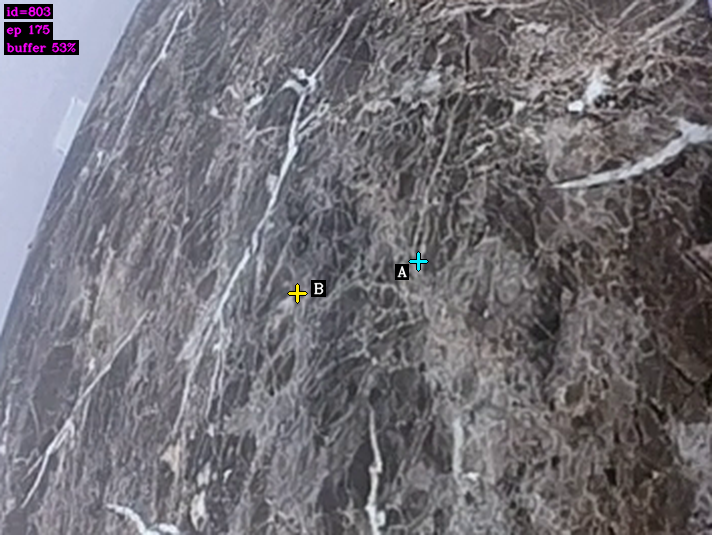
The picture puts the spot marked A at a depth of 244 mm.
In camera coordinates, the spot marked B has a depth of 283 mm.
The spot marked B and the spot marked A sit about 62 mm from each other.
